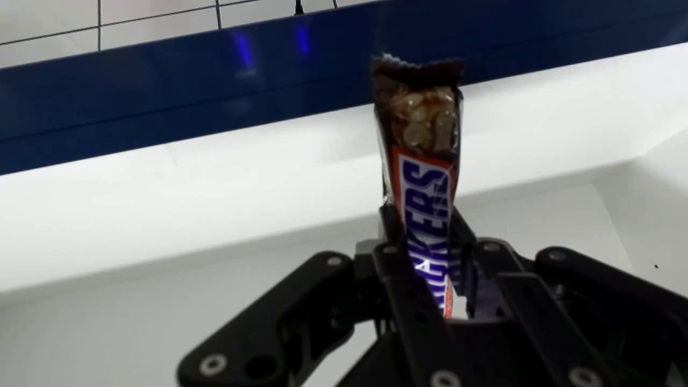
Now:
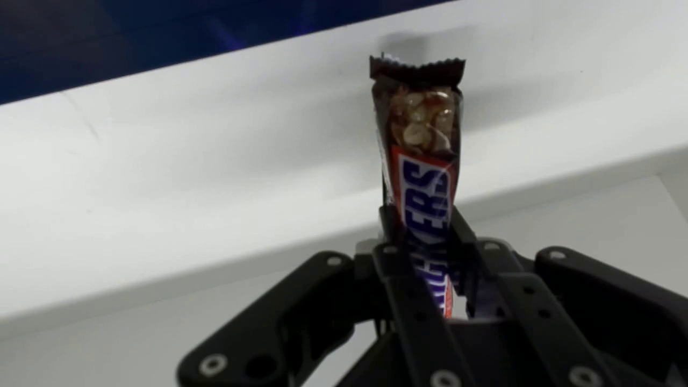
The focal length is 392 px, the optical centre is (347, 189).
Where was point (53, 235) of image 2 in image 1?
[120, 222]
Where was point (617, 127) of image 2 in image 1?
[546, 153]
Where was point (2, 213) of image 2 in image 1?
[94, 208]
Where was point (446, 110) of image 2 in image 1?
moved
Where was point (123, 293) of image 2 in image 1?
[152, 265]
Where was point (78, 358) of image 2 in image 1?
[110, 315]
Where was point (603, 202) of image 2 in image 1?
[545, 203]
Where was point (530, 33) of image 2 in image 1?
[467, 107]
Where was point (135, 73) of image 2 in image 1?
[211, 133]
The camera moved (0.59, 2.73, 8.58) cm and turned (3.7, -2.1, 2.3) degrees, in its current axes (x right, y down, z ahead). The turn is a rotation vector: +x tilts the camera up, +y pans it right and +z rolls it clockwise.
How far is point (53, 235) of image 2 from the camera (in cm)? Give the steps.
In image 1: (120, 222)
Lens distortion: small
Corrected for the turn = (120, 222) rotated by (-3.7, 2.1, -2.3) degrees = (139, 255)
Parallax in x = 139 - 53 = 86 px
Pixels from centre = 139 - 347 = -208 px
Depth = (focal length * move right - pixels from centre * move ahead) / parallax = (392 * 0.59 - (-208) * 8.58) / 86 = (231.28 - (-1784.64)) / 86 = 2015.92 / 86 = 23.4 cm
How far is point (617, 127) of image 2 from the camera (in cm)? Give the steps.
In image 1: (546, 153)
Lens distortion: small
Corrected for the turn = (546, 153) rotated by (-3.7, 2.1, -2.3) degrees = (562, 170)
Parallax in x = 562 - 617 = -55 px
Pixels from centre = 562 - 347 = 215 px
Depth = (focal length * move right - pixels from centre * move ahead) / parallax = (392 * 0.59 - 215 * 8.58) / (-55) = (231.28 - 1844.7) / (-55) = -1613.42 / (-55) = 29.3 cm
